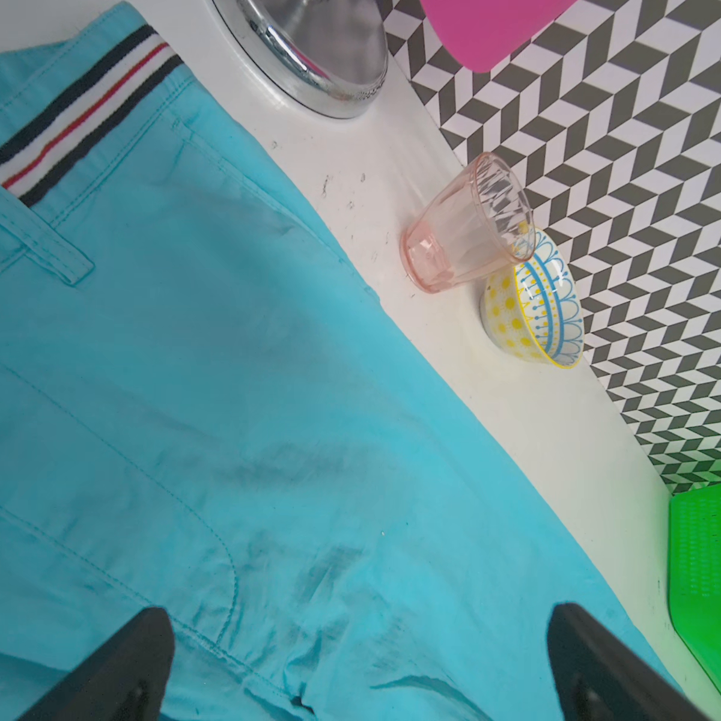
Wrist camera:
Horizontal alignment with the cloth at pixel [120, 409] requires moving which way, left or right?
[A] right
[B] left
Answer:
[B] left
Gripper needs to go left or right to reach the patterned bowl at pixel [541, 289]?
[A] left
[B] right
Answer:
[B] right
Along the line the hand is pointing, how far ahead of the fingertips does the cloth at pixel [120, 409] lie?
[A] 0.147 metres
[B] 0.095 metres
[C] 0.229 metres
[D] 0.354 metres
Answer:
[B] 0.095 metres
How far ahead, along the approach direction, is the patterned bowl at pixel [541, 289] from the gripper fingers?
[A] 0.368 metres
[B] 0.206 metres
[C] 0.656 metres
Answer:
[A] 0.368 metres
